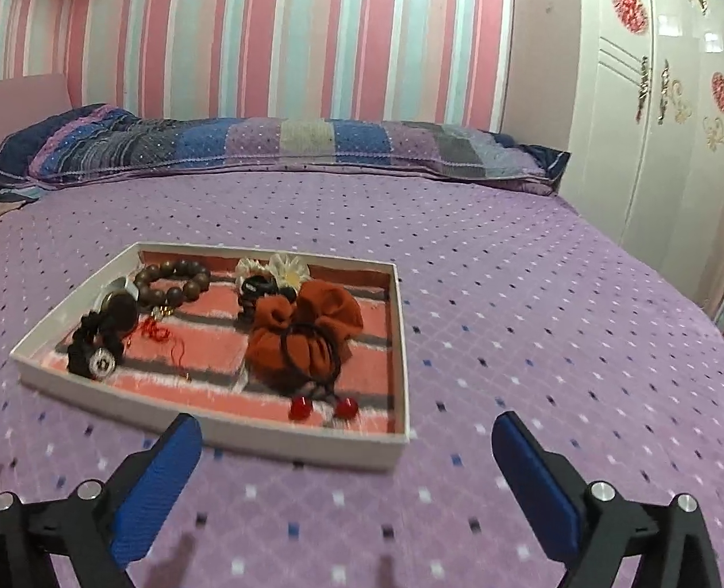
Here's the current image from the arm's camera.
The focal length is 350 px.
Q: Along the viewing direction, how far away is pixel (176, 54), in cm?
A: around 125.5 centimetres
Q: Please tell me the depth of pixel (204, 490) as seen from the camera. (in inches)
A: around 6.8 inches
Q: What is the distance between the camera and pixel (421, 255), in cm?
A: around 51.1 centimetres
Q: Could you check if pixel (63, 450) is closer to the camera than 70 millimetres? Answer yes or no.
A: no
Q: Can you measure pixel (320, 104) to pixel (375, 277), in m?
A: around 1.391 metres
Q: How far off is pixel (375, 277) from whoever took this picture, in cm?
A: around 40.5 centimetres
